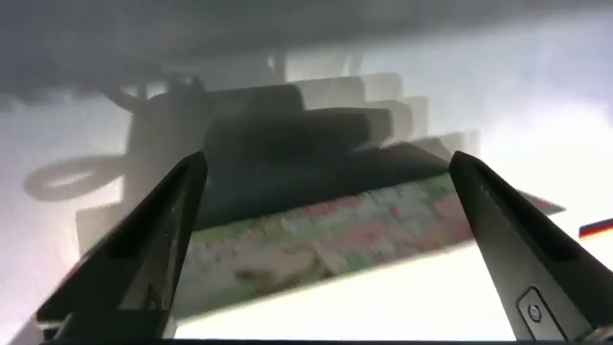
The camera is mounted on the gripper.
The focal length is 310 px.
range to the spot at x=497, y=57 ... 0.157 m
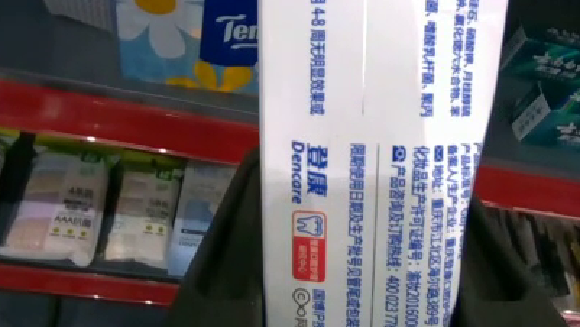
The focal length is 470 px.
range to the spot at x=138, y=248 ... 0.738 m
